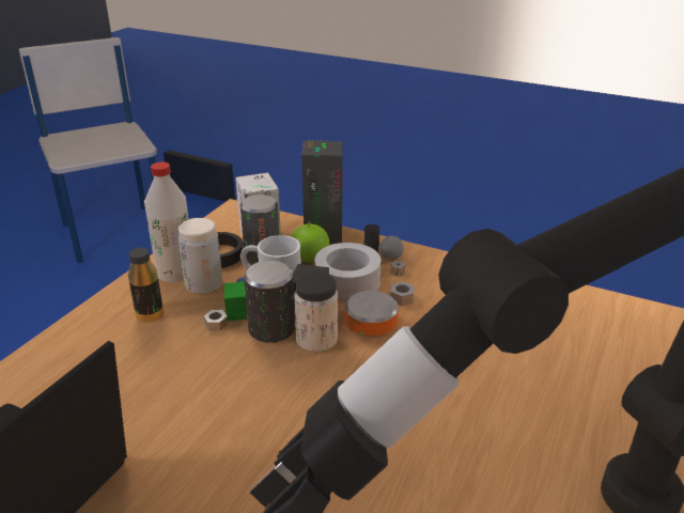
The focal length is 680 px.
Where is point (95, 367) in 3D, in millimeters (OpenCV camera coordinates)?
(-262, 118, 720)

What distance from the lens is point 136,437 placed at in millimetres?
881

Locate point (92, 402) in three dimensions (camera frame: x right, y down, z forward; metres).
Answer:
(-0.272, 0.159, 0.736)

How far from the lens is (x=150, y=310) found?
1.08 metres

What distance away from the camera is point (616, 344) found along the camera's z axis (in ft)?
3.44

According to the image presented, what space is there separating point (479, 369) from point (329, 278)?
0.26 meters

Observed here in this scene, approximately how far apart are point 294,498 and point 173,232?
2.486ft

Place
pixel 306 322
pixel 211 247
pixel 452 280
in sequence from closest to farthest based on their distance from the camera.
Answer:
pixel 452 280 → pixel 306 322 → pixel 211 247

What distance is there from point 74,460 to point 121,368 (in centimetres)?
26.4

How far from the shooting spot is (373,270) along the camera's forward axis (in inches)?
44.79

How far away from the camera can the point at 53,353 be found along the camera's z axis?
40.39 inches

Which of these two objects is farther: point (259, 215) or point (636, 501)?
point (259, 215)

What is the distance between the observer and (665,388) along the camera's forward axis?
0.70m

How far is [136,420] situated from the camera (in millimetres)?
907

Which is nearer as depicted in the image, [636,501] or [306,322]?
[636,501]

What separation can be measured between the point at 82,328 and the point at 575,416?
75.4 centimetres

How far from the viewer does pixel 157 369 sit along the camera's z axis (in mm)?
996

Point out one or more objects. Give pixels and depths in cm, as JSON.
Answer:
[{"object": "nut", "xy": [215, 320], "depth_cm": 107.0}, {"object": "cylinder", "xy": [372, 236], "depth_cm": 124.4}, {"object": "jar", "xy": [200, 255], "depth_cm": 111.5}]
